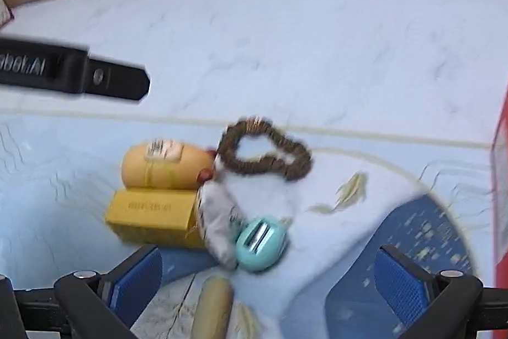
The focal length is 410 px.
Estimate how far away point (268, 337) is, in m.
0.246
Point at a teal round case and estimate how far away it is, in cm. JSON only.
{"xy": [262, 236], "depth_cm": 27.6}
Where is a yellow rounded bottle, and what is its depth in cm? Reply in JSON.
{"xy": [162, 165], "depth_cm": 30.1}
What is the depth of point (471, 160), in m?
0.308
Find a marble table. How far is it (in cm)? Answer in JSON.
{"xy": [301, 38], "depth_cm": 45.3}
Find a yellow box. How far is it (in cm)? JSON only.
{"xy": [154, 215], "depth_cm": 28.5}
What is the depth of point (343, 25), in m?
0.460
